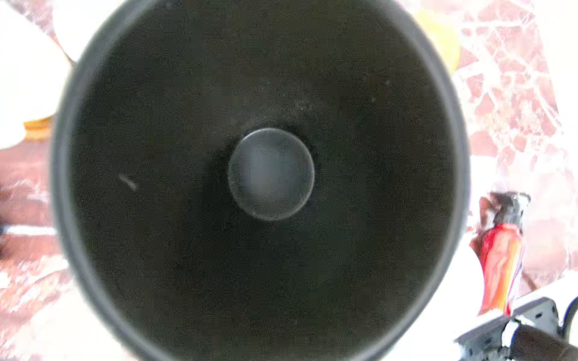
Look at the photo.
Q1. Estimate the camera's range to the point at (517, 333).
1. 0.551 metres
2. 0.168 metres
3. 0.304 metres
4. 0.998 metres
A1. 3

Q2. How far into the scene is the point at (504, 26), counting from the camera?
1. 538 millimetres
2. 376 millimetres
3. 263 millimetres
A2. 2

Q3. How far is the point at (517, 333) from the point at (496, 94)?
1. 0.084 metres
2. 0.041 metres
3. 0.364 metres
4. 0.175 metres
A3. 3

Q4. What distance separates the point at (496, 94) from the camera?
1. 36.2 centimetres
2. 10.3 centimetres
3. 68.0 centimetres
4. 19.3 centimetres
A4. 1

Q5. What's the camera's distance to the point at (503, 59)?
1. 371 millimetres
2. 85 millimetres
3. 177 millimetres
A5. 1

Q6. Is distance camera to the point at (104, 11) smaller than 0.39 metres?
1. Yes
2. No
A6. 1

